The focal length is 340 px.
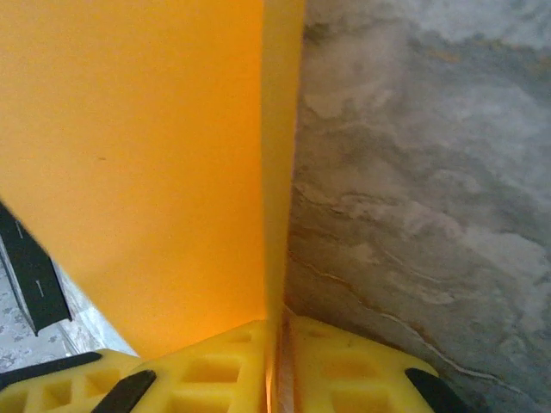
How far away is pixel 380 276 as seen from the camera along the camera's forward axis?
0.07 metres

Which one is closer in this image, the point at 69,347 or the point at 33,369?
the point at 33,369

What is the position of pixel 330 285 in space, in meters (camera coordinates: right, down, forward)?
(0.014, 0.020, 0.086)

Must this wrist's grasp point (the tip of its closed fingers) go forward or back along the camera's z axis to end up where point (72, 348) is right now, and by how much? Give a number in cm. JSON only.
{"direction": "forward", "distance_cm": 45.8}

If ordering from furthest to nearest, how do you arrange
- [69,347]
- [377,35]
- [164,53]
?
[69,347] > [164,53] > [377,35]

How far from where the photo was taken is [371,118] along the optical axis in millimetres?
65

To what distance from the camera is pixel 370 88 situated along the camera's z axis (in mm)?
64

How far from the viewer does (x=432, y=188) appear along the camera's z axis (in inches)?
2.40

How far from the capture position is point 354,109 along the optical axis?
6.8 centimetres

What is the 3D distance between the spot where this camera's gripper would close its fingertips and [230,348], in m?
0.02

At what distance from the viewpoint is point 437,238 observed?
6.3 cm

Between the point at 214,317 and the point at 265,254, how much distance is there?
0.113 feet

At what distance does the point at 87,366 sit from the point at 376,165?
0.11 m

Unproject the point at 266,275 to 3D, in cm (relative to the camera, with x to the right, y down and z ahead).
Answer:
(-0.3, 2.0, 9.7)

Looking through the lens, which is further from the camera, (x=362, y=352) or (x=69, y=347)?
(x=69, y=347)

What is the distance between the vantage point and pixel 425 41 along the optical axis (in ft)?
0.18

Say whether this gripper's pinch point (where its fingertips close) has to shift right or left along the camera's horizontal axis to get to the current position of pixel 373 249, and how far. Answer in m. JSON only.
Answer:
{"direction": "right", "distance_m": 0.020}

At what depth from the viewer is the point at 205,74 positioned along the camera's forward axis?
0.08m

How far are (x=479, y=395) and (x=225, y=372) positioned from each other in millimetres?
51

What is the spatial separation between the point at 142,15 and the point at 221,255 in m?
0.07

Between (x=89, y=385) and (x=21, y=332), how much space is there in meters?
0.63

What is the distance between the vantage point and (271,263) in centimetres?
9.6

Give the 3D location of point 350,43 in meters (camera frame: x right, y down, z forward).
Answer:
(0.014, -0.031, 0.064)

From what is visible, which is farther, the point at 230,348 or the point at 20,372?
the point at 20,372

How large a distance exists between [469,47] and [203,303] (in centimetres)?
9.9

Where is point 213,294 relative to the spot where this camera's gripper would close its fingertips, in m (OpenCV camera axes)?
(-0.022, -0.007, 0.016)

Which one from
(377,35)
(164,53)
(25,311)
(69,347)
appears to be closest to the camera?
(377,35)
